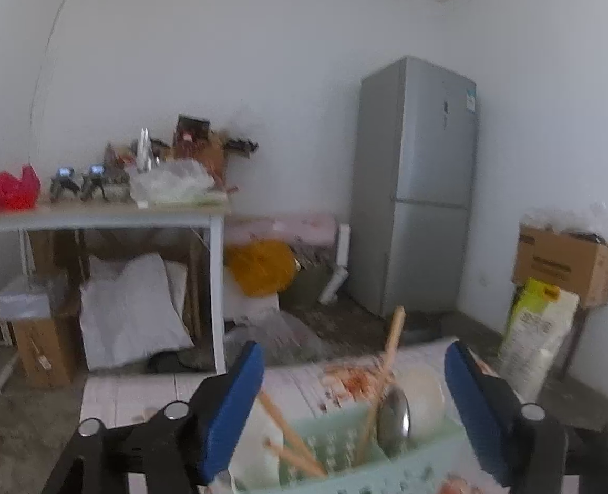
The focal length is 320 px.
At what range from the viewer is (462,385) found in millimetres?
87

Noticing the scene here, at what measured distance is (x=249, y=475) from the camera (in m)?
0.19

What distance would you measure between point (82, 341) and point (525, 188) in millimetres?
2380

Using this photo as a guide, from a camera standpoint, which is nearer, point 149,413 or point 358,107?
point 149,413

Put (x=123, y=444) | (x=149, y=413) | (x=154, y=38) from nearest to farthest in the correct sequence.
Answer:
(x=123, y=444) < (x=149, y=413) < (x=154, y=38)

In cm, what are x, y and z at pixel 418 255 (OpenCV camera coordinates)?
(68.2, 4.5, 185.8)

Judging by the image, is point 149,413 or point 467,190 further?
point 467,190

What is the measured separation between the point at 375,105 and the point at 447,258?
111.1 centimetres

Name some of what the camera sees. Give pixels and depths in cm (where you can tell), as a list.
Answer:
- metal spoon (395, 419): 21.6 cm
- white bowl (426, 403): 20.8 cm
- tall wooden handle (391, 345)

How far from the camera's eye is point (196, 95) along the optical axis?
1.89 metres

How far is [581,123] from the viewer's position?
3.617 feet

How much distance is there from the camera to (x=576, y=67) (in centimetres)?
106.0

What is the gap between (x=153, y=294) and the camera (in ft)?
4.47

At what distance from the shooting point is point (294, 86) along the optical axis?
2.04m

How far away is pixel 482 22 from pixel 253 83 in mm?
1725

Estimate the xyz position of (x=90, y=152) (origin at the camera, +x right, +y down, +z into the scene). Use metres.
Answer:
(-1.458, -0.646, 1.770)

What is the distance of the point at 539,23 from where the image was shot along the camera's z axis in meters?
1.23

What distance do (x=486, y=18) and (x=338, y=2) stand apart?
1.12 meters
